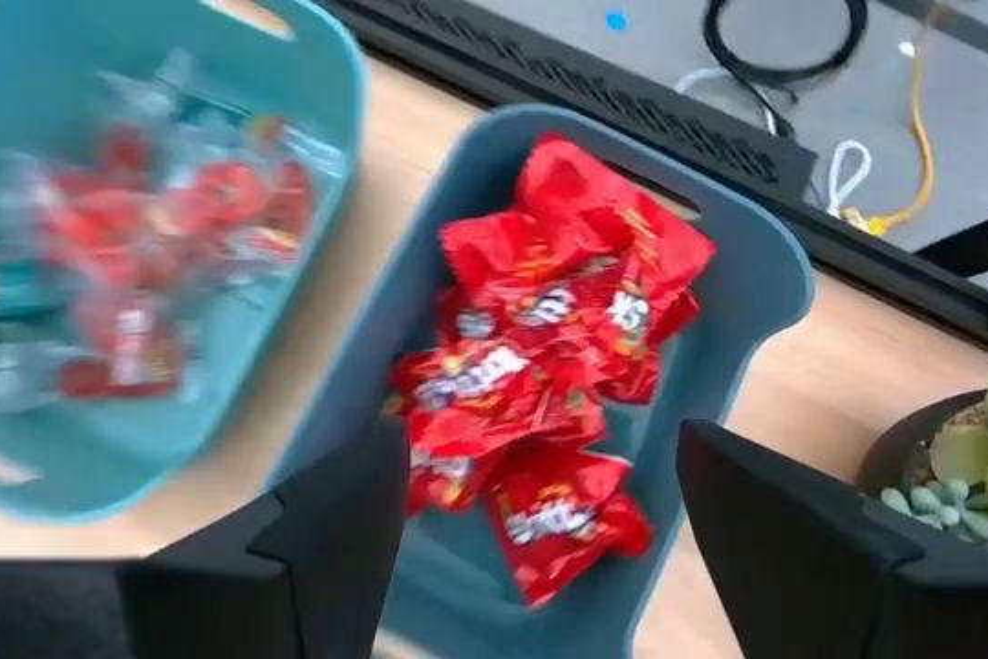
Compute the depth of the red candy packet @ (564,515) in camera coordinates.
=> 9.2 inches
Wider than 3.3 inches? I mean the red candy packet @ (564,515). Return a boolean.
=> false
